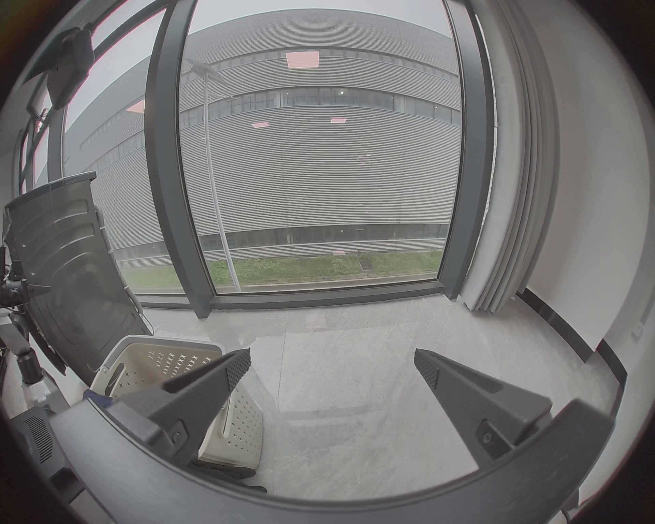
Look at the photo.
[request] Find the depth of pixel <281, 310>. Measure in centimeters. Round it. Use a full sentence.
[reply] The distance between the lens and pixel <281, 310> is 94 centimeters.
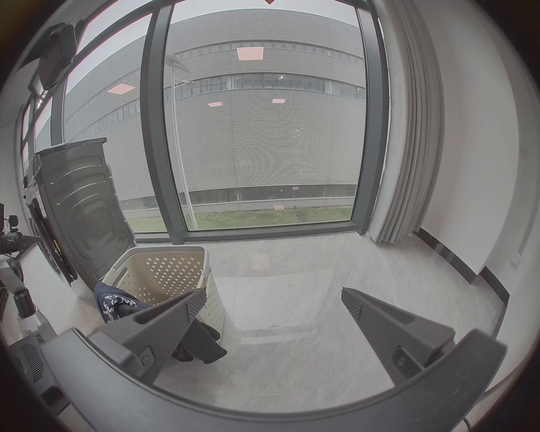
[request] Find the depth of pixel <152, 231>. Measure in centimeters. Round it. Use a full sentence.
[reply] The distance between the lens and pixel <152, 231> is 108 centimeters.
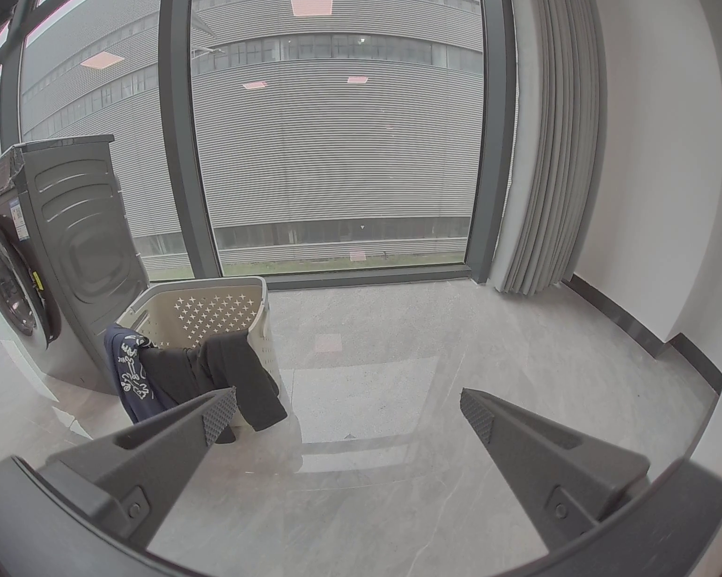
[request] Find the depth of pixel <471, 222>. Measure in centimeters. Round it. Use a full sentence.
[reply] The distance between the lens and pixel <471, 222> is 130 centimeters.
